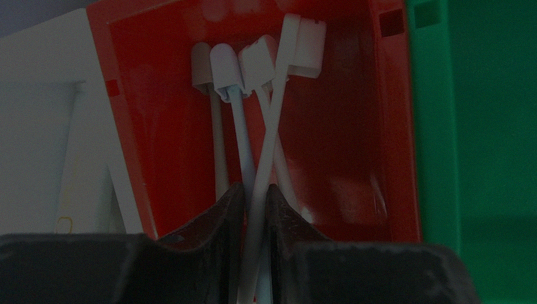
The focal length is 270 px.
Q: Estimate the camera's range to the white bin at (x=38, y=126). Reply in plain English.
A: The camera is separated from the white bin at (x=38, y=126) by 190 millimetres.
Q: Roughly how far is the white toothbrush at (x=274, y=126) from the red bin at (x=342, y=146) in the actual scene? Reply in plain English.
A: distance from the white toothbrush at (x=274, y=126) to the red bin at (x=342, y=146) is roughly 52 millimetres
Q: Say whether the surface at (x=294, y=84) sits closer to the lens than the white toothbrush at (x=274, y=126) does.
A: No.
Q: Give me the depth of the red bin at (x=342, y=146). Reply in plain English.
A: The red bin at (x=342, y=146) is at a depth of 167 millimetres.
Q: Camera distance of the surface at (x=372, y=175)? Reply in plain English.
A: Relative to the camera, the surface at (x=372, y=175) sits at a depth of 166 millimetres.
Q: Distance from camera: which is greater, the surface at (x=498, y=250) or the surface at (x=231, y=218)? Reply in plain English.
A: In this photo, of the surface at (x=498, y=250) and the surface at (x=231, y=218), the more distant one is the surface at (x=498, y=250).
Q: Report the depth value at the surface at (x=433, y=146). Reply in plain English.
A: From the look of it, the surface at (x=433, y=146) is 85 millimetres from the camera.
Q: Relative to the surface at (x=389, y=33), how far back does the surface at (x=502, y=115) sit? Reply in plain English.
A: Measured from the camera, the surface at (x=502, y=115) sits behind the surface at (x=389, y=33) by 57 millimetres.
